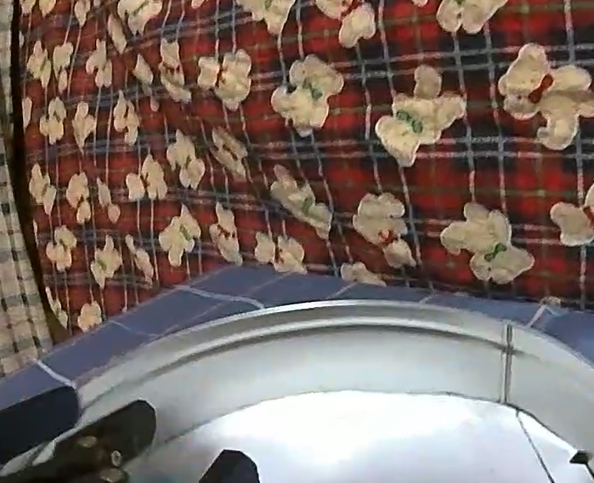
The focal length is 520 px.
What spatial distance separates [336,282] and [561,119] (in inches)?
10.56

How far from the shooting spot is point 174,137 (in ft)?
2.13

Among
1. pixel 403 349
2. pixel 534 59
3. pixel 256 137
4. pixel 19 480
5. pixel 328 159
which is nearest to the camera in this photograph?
pixel 19 480

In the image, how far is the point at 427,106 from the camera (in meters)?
0.39

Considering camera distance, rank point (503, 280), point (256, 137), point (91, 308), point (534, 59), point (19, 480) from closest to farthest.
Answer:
point (19, 480) < point (534, 59) < point (503, 280) < point (256, 137) < point (91, 308)

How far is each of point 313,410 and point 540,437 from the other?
134 mm

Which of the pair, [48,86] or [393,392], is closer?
[393,392]

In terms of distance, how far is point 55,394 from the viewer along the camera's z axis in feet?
0.66

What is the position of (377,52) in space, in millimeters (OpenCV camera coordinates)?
(57, -152, 397)

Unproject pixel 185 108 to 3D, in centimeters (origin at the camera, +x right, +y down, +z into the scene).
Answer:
(-13.2, -15.1, 57.8)

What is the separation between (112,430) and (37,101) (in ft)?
2.69

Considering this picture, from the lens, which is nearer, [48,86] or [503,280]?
[503,280]

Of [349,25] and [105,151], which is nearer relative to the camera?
[349,25]

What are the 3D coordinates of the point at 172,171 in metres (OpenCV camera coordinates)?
(-0.167, -0.093, 0.674)

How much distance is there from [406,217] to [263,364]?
0.20m

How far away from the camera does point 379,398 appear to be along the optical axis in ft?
0.98

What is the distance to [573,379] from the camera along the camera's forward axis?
0.663 ft

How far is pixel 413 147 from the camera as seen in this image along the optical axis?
40.4 cm

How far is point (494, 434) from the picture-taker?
0.24m

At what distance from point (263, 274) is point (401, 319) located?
298 millimetres

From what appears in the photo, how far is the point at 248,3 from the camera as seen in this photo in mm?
470

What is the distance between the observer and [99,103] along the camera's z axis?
2.406 feet

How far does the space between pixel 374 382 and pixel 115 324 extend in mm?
299
